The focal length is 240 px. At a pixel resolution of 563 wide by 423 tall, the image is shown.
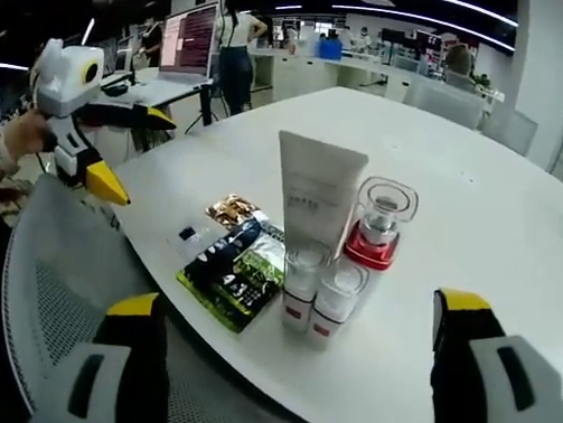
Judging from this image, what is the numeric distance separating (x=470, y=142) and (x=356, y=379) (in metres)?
0.873

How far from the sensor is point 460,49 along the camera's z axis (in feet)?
7.214

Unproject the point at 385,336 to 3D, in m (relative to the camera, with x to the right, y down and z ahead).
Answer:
(0.109, 0.139, 0.213)

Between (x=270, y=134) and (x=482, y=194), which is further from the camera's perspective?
(x=270, y=134)

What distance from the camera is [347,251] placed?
0.154 meters

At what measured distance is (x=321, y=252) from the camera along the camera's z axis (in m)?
0.159

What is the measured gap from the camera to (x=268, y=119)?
0.675 metres

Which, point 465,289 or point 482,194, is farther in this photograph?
point 482,194

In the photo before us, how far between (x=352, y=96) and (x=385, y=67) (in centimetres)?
198.0

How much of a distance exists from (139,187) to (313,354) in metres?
0.425

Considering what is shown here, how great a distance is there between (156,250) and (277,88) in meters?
3.037

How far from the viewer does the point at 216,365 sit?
0.200 meters

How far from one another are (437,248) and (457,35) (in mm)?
5467

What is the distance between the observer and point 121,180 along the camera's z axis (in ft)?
1.412

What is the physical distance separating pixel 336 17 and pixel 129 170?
569.2cm

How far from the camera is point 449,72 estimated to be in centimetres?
231.9

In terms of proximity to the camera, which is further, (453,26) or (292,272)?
(453,26)

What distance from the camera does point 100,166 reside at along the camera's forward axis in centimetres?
15.9

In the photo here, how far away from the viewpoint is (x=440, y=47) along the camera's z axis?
2.724 metres

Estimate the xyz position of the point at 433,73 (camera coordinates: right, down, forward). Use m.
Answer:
(2.431, -2.198, 2.717)

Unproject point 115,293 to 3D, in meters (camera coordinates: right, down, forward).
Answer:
(-0.223, 0.114, 0.245)

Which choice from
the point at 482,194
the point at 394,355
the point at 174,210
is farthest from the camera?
the point at 482,194

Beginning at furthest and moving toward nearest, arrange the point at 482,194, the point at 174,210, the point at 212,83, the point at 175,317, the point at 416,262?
the point at 212,83, the point at 482,194, the point at 174,210, the point at 416,262, the point at 175,317
